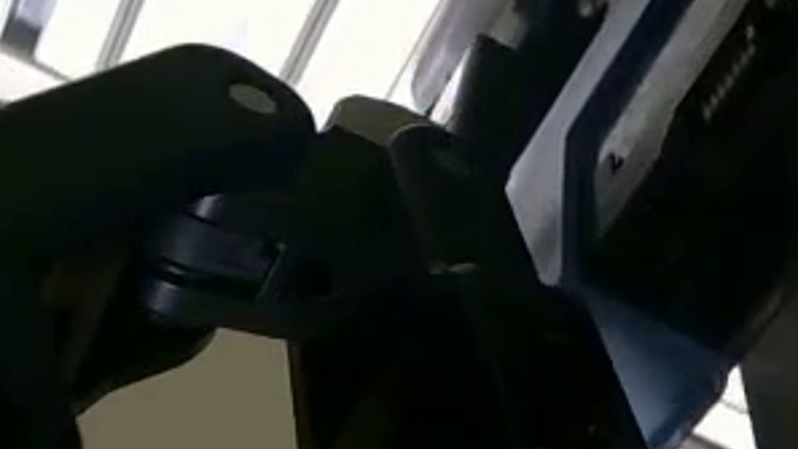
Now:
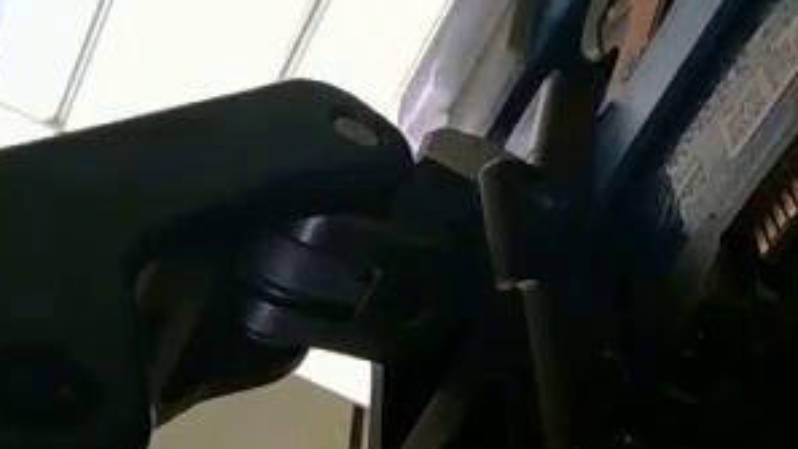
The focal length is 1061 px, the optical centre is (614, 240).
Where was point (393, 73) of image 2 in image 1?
[407, 42]
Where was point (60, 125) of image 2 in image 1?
hidden
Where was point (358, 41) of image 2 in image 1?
[375, 13]
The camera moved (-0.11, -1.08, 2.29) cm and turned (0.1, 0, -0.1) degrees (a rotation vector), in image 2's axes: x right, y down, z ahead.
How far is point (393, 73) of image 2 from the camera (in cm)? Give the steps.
In image 1: (407, 42)
Lens distortion: small
Without the rotation = (407, 42) rotated by (-0.1, 0, 0.1) degrees = (407, 44)
Parallax in y = 44 - 73 = -29 px
Pixels from centre = 44 - 240 = -196 px
Depth = (focal length · move down - pixels from centre · move ahead) / parallax = (1061 · (-1.08) - (-196) · 2.29) / (-29) = (-1145.88 - (-448.84)) / (-29) = -697.04 / (-29) = 24.0 cm
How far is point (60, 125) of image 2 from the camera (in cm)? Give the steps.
In image 1: hidden, so can't triangulate
Depth by eye ≈ 24.3 cm
